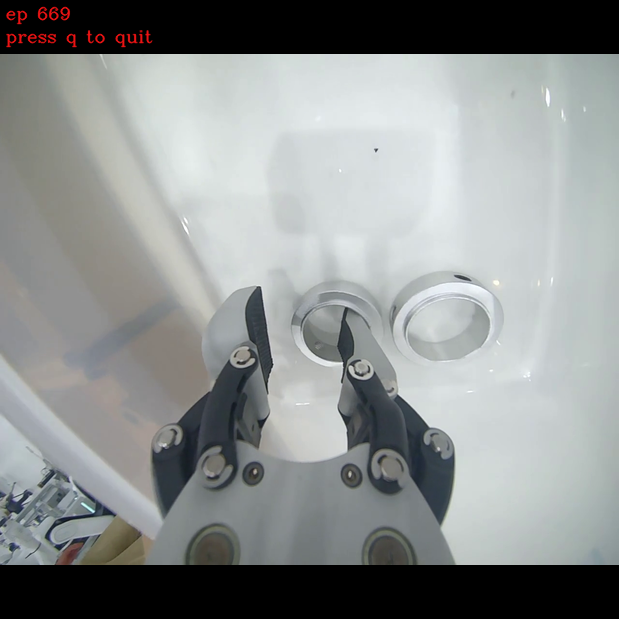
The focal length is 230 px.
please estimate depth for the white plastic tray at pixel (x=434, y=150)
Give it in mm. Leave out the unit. 88
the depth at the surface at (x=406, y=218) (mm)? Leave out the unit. 101
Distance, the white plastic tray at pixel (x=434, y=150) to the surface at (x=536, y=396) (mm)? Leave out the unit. 151
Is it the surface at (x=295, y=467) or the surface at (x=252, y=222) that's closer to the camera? surface at (x=295, y=467)
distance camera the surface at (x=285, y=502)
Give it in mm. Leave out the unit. 54
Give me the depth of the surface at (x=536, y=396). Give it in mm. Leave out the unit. 129
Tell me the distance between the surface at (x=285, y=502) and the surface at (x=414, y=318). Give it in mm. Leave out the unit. 99
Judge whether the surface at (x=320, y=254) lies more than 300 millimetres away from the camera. no
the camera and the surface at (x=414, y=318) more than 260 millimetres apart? no
